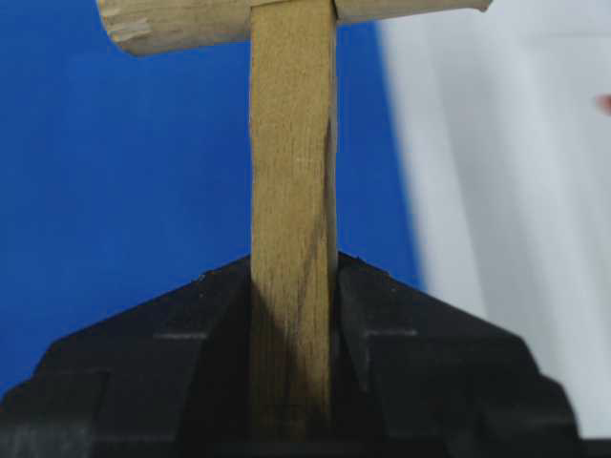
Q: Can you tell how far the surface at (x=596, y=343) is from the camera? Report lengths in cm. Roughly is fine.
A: 28 cm
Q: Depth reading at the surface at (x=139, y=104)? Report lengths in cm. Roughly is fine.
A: 34 cm
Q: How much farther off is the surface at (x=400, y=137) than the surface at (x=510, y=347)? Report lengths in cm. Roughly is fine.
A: 25 cm
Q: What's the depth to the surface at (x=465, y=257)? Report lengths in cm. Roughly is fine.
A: 30 cm
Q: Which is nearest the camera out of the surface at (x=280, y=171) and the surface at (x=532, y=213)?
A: the surface at (x=280, y=171)
